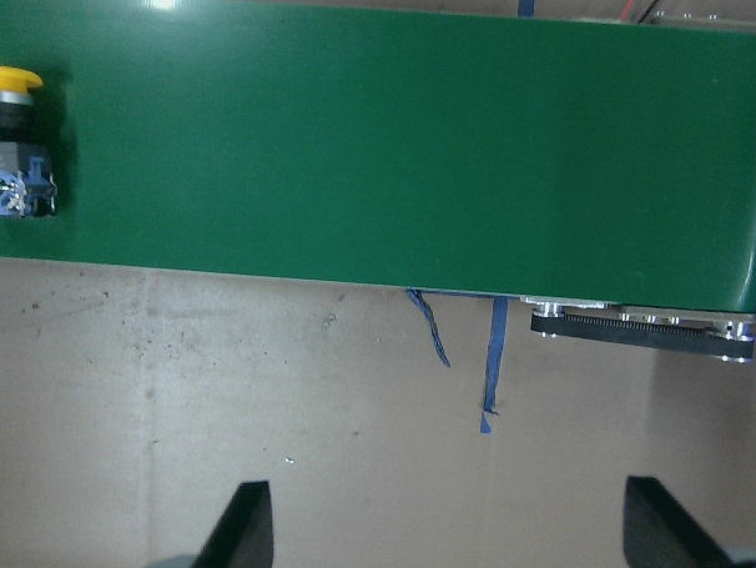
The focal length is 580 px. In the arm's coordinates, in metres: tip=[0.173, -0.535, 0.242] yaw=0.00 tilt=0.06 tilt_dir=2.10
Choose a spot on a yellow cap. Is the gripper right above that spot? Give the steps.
Yellow cap: at (15, 80)
Spot straight below the gripper: (431, 346)
Gap right in the picture ≈ -0.222 m
Gap up in the picture ≈ 0.163 m
Picture right, in the arm's axes = (cos(yaw), sin(yaw)) = (cos(0.00), sin(0.00)) = (1.000, 0.000)
Picture up, in the arm's axes = (-sin(yaw), cos(yaw)) = (0.000, 1.000)
Move = gap right · picture right + gap up · picture up = -0.222 · (1.000, 0.000) + 0.163 · (0.000, 1.000) = (-0.222, 0.163) m
Target = tip + move = (0.173, -0.535) + (-0.222, 0.163) = (-0.049, -0.372) m
Length of the move = √((-0.222)² + 0.163²) = 0.275 m
Lined up (within 0.02 m)? 0.275 ≥ 0.02, so no
